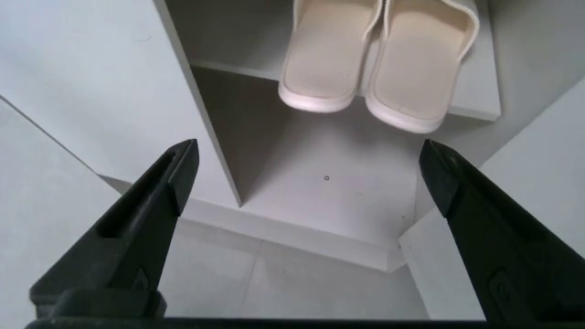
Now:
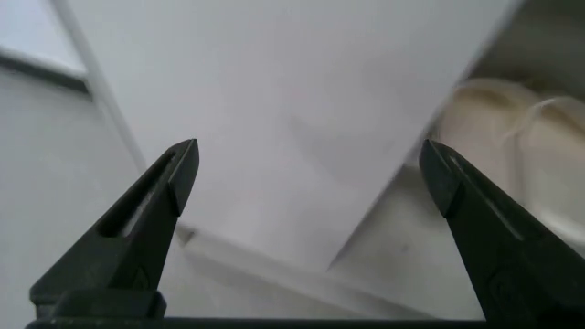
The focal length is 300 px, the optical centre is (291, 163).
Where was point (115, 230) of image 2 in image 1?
on the gripper
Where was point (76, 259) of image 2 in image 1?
on the gripper
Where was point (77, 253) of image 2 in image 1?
on the gripper
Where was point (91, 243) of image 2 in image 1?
on the gripper
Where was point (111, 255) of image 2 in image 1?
on the gripper
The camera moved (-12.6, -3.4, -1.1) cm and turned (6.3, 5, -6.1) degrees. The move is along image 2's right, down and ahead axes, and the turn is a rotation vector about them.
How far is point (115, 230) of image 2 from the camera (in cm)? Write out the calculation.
Match in image 1: it moves with the camera, so can't triangulate
Depth by eye ≈ 7.8 cm
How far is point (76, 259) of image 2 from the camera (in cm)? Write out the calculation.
Match in image 1: it moves with the camera, so can't triangulate
Depth by eye ≈ 6.7 cm
